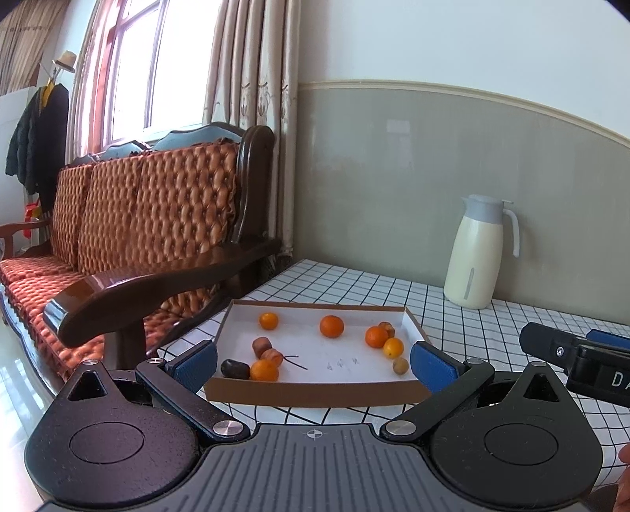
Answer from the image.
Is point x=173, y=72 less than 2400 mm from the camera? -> Yes.
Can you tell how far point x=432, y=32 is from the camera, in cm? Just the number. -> 59.5
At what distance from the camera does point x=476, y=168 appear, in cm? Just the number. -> 66.9
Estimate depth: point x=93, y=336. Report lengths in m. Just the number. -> 0.345
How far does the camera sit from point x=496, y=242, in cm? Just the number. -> 59.3
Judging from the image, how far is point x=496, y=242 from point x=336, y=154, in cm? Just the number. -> 50.5
